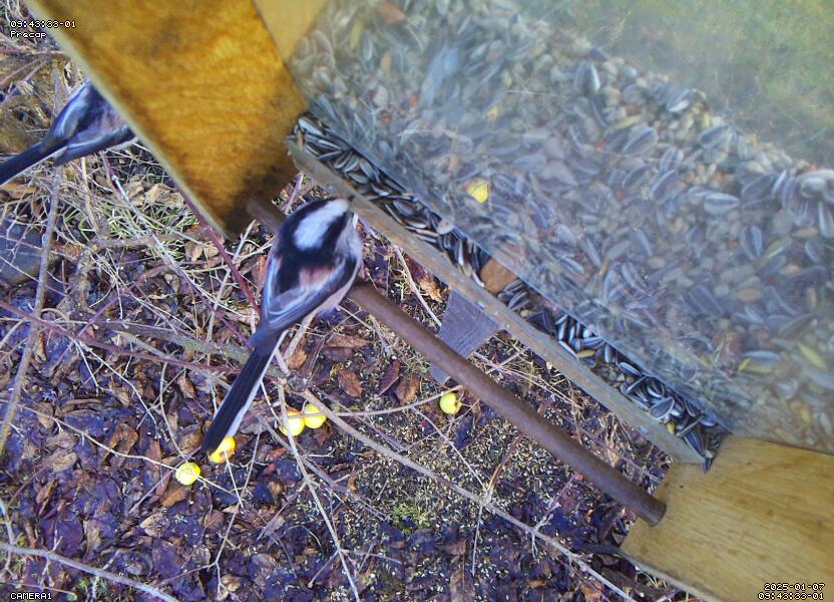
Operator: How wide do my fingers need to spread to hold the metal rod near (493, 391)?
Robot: 8mm
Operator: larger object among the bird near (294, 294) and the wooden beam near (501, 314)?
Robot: The wooden beam
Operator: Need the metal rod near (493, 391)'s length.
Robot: 225mm
